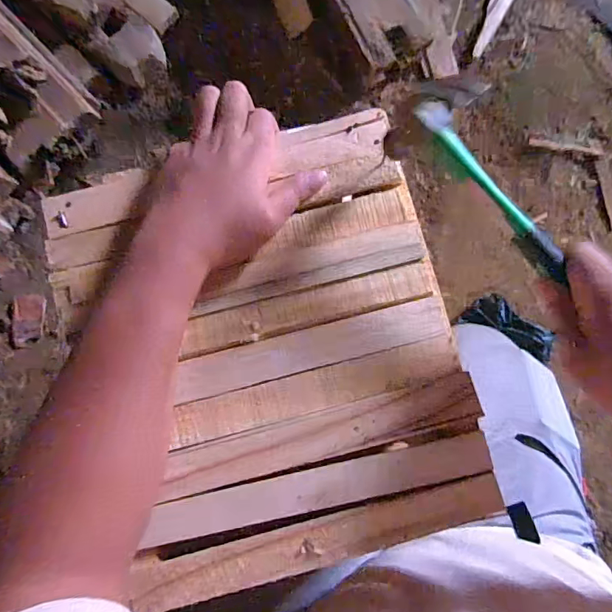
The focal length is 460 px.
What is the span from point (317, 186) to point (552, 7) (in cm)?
88.9

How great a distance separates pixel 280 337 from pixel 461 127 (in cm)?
72.3

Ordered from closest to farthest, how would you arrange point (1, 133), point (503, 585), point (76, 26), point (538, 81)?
1. point (503, 585)
2. point (1, 133)
3. point (76, 26)
4. point (538, 81)

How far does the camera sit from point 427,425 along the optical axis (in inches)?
13.87

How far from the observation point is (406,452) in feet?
1.154

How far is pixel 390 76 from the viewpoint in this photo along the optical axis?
0.857 m

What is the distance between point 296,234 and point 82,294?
180mm

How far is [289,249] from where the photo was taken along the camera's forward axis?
37.5cm

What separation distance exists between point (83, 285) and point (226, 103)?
186mm

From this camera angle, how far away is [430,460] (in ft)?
1.145

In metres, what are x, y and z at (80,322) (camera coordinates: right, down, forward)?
(-0.183, 0.014, 0.389)

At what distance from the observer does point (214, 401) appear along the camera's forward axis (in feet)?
1.227

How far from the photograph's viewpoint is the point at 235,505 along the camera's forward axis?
371mm

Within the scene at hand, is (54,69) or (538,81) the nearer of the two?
(54,69)

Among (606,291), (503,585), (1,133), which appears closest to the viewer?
(606,291)

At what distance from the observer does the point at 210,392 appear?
37.3 centimetres

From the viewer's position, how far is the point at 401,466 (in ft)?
1.151

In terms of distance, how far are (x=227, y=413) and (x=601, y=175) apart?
86.6 cm

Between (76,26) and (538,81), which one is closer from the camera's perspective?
(76,26)

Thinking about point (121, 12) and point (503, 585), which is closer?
point (503, 585)

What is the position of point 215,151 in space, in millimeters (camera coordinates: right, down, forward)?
(-69, -119, 365)

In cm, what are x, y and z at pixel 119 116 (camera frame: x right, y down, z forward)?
(-31.8, -32.5, 82.4)

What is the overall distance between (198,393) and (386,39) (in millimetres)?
741
